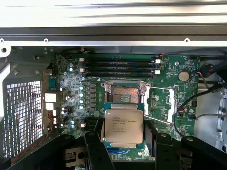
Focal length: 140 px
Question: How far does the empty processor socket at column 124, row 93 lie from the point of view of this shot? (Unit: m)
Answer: 0.283 m

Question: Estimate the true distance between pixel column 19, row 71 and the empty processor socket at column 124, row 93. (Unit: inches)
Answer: 7.1 in

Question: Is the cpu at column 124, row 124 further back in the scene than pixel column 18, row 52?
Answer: no

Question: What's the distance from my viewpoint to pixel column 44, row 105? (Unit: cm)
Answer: 27.8 cm

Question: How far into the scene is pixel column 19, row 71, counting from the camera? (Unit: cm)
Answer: 18.6 cm

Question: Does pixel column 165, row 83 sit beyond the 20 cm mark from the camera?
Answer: yes

